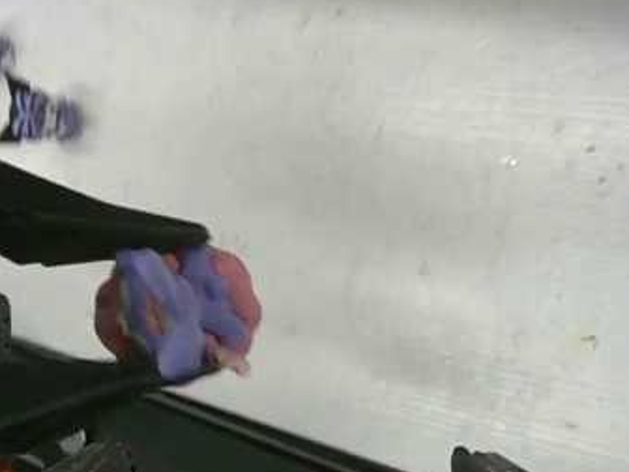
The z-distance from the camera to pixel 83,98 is 57.7 cm.
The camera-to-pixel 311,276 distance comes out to 48.1 cm.
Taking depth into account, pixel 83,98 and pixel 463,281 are 33.1 cm apart.
